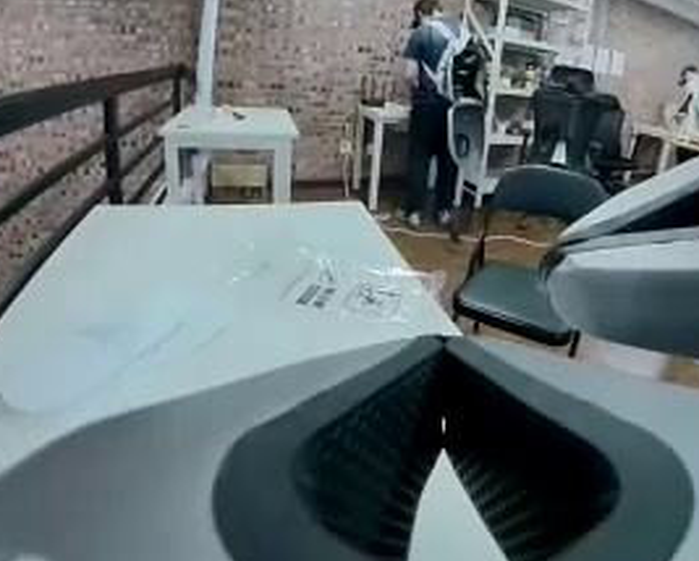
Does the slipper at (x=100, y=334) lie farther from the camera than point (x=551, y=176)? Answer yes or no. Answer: no
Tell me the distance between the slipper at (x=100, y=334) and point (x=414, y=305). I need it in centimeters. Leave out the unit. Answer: 41.8
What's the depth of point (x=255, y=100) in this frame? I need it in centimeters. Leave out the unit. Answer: 292.4
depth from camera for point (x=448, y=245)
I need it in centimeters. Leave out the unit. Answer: 252.9
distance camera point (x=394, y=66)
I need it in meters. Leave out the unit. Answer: 2.960
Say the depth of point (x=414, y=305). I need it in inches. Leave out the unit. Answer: 23.3
